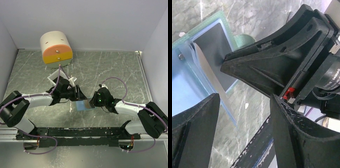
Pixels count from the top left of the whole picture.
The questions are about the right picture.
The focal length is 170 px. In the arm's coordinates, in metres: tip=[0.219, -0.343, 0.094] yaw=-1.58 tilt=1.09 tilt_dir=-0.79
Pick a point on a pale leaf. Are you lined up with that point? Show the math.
Pale leaf: at (210, 76)
Where the gripper would land if it went straight down: (194, 85)
Offset right in the image: about 0.024 m
Offset up in the image: about 0.007 m
Image right, in the arm's axes = (cos(yaw), sin(yaw)) = (cos(-1.58), sin(-1.58)) = (-0.009, -1.000)
Image up, in the arm's axes = (-sin(yaw), cos(yaw)) = (1.000, -0.009)
Move = offset right * image right + offset up * image up = 0.024 * (-0.009, -1.000) + 0.007 * (1.000, -0.009) = (0.007, -0.024) m
New position = tip + move = (0.219, -0.343) + (0.007, -0.024) = (0.226, -0.367) m
Distance to move = sqrt(0.007^2 + (-0.024)^2) = 0.025 m
Lined up (within 0.02 m)? 0.025 >= 0.02, so no
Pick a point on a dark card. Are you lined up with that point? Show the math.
Dark card: at (212, 42)
Where the gripper would land if it went straight down: (194, 85)
Offset right in the image: about 0.027 m
Offset up in the image: about 0.051 m
Image right, in the arm's axes = (cos(yaw), sin(yaw)) = (cos(-1.58), sin(-1.58)) = (-0.009, -1.000)
Image up, in the arm's axes = (-sin(yaw), cos(yaw)) = (1.000, -0.009)
Move = offset right * image right + offset up * image up = 0.027 * (-0.009, -1.000) + 0.051 * (1.000, -0.009) = (0.051, -0.027) m
New position = tip + move = (0.219, -0.343) + (0.051, -0.027) = (0.270, -0.370) m
Distance to move = sqrt(0.051^2 + (-0.027)^2) = 0.058 m
Lined up (within 0.02 m)? 0.058 >= 0.02, so no
